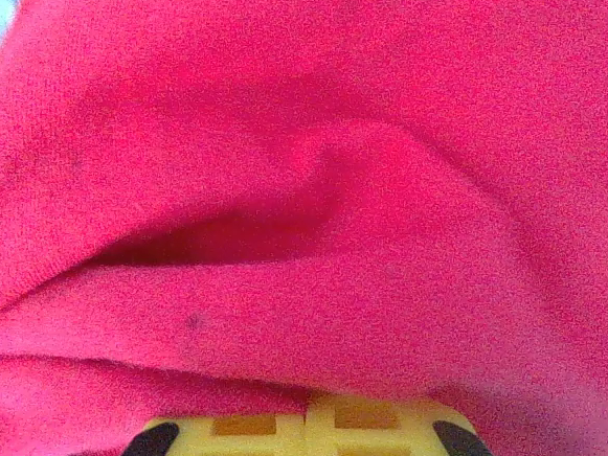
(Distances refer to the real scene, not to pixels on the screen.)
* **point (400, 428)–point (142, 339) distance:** 4.6 cm
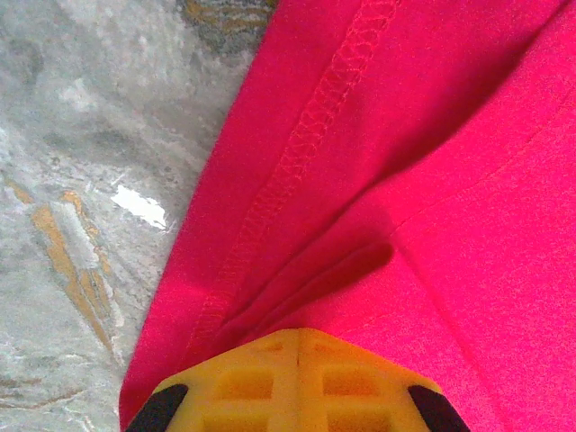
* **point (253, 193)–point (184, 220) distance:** 1.8 cm
